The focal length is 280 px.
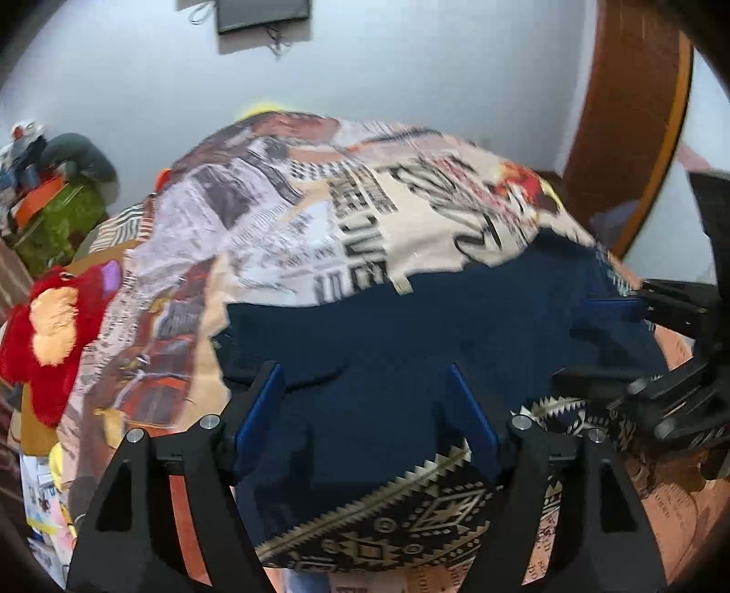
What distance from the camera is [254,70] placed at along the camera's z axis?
2.869 feet

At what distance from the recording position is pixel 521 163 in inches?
66.67

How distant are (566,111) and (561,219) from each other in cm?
196.4

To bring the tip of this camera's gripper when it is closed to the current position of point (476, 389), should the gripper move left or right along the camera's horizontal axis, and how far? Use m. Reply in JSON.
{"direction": "right", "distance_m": 0.039}

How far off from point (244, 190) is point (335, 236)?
23.9cm

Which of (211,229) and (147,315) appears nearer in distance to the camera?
(147,315)

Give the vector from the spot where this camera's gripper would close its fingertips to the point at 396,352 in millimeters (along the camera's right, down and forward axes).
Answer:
(24, 10, 82)

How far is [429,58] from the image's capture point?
102.4 centimetres

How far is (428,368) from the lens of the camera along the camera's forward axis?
0.197 meters

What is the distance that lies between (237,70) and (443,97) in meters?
1.063

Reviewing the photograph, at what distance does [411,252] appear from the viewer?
301mm

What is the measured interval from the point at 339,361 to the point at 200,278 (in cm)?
21.5

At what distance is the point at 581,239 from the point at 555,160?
6.829 feet

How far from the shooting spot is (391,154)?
1.644ft

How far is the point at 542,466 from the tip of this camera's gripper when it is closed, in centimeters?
9.2

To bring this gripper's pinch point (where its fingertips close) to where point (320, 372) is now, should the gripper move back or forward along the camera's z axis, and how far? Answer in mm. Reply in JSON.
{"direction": "forward", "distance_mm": 75}

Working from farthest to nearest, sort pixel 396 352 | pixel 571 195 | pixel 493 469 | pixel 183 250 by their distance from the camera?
pixel 571 195 → pixel 183 250 → pixel 396 352 → pixel 493 469

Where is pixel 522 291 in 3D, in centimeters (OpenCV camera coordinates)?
(14.8, -0.3, 23.6)

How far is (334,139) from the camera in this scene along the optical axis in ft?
1.732

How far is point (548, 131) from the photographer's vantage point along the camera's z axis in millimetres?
1493

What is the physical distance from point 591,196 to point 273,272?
2.218 m

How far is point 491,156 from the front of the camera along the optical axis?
0.501 metres

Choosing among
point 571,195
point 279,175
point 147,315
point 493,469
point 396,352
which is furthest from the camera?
point 571,195

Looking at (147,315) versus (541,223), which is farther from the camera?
(541,223)

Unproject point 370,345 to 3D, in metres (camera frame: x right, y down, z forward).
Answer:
(0.003, 0.041, 0.219)

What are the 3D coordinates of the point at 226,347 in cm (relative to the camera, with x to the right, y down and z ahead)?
(-14.3, 5.5, 25.8)
